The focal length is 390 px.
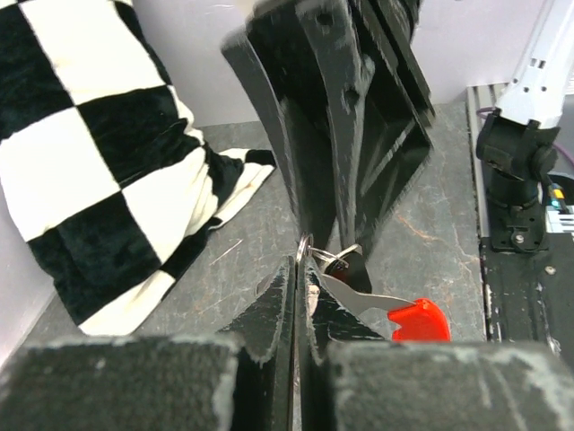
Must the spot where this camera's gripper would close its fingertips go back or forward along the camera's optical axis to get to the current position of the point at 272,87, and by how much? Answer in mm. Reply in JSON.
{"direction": "forward", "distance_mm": 36}

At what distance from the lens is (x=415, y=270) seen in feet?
1.743

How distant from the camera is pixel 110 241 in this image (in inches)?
23.13

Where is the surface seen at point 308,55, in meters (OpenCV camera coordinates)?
(0.010, -0.074, 0.179)

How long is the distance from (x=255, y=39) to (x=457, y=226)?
473 millimetres

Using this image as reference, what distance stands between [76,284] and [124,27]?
40.5cm

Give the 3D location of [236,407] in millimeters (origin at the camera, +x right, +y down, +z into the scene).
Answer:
(-5, 18, 37)

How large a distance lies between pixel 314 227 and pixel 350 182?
0.116 ft

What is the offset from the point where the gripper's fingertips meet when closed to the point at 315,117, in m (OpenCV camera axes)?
(0.011, -0.070, 0.052)

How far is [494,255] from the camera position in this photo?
51.0cm

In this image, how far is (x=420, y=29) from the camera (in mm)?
699

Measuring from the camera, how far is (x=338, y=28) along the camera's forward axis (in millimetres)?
152

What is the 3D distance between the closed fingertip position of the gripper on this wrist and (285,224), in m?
0.509

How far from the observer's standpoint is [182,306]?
0.605m

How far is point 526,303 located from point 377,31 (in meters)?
0.427

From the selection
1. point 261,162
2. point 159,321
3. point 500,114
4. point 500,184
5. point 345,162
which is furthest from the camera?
point 261,162

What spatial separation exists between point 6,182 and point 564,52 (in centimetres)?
72.5

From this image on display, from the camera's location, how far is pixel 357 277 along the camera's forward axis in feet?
0.566

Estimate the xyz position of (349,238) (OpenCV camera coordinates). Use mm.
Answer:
(29, 10, 176)

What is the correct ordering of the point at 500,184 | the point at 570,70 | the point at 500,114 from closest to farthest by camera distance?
the point at 570,70 < the point at 500,114 < the point at 500,184

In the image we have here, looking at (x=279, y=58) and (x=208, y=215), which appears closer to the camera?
(x=279, y=58)

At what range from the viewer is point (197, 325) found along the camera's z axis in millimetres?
573

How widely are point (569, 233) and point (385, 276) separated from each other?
24.8 cm

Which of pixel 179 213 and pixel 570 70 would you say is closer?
pixel 570 70

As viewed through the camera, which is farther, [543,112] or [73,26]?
[73,26]

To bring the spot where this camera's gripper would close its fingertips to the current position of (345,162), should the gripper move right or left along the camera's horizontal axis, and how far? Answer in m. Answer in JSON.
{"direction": "right", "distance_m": 0.022}

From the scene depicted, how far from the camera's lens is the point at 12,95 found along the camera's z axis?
533 millimetres
